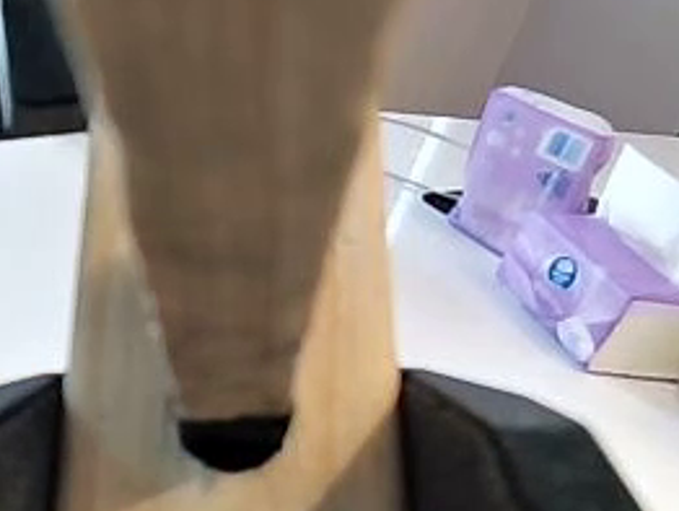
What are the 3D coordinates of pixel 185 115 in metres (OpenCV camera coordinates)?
(-0.009, -0.008, 0.044)

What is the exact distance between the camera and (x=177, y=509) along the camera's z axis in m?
0.084

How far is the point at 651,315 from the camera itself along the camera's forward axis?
0.530 metres

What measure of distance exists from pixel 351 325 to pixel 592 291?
47.0cm

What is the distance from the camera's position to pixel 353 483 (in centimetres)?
9.0

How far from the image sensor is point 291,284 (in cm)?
6.1

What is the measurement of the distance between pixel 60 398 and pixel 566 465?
5.6cm

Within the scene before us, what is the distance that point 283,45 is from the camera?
0.042m

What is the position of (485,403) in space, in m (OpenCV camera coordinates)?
(0.016, 0.016, 0.087)

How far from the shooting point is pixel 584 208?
0.644m

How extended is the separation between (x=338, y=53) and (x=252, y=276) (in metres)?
0.020

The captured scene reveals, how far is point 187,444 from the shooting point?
0.086 m

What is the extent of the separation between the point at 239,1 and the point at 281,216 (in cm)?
1.6

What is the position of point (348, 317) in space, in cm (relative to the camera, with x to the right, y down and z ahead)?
(0.1, 0.8, 10.0)

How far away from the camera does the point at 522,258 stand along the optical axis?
604mm

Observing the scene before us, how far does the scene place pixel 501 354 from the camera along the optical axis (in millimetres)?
515
